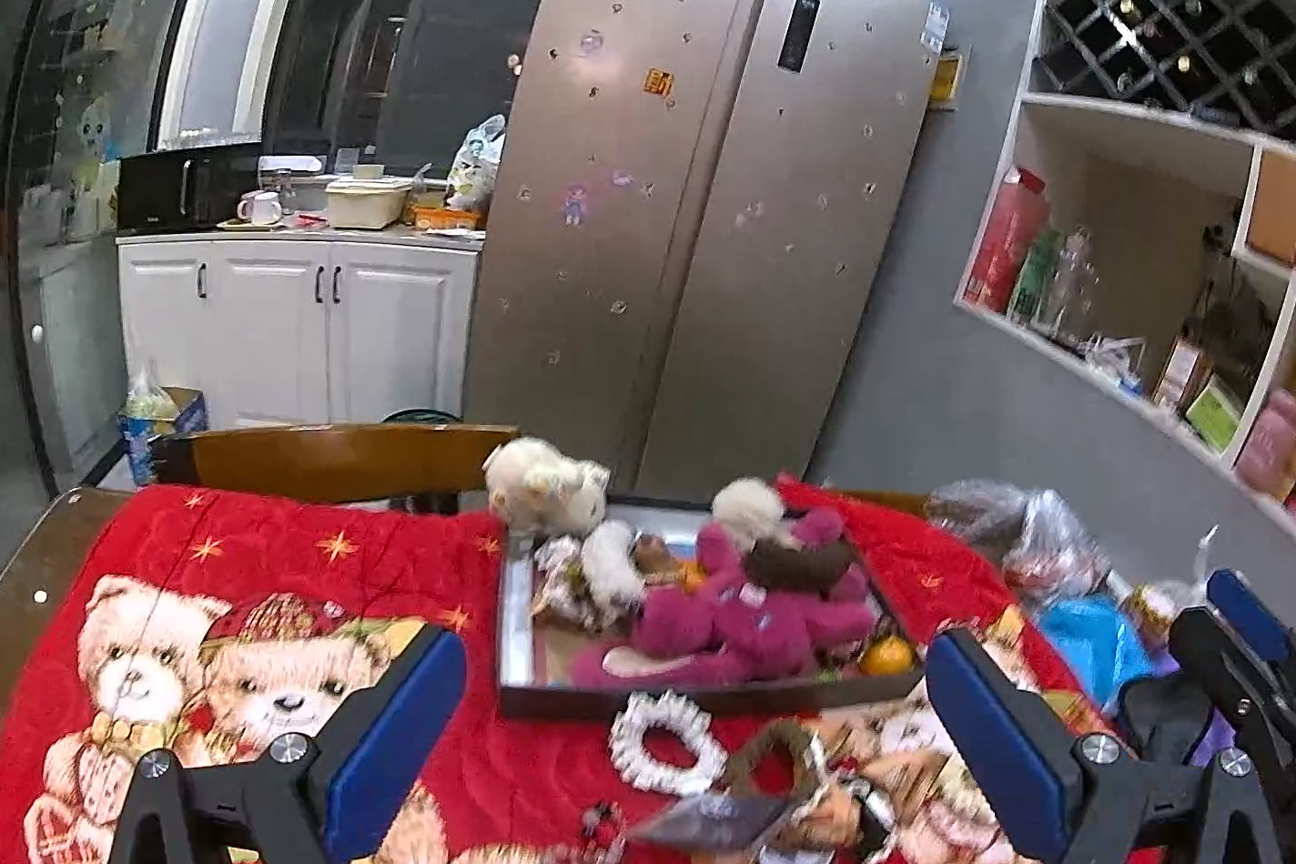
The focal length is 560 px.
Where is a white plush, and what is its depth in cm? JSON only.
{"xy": [547, 482], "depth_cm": 38.7}
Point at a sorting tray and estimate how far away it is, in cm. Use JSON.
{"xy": [515, 625], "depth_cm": 36.7}
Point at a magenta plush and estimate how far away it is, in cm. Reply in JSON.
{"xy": [752, 615], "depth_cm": 36.9}
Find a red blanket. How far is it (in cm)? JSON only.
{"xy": [249, 544], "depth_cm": 34.4}
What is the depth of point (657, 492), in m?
1.437
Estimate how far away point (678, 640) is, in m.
0.344
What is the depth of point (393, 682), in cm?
8.4
